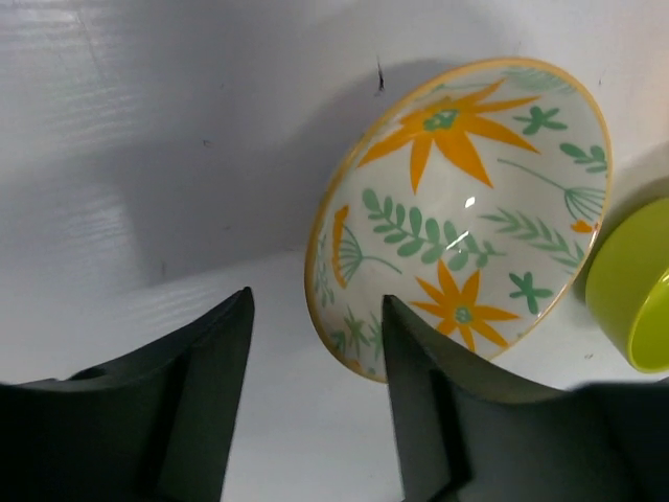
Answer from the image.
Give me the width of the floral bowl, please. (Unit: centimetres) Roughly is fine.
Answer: About 11 cm
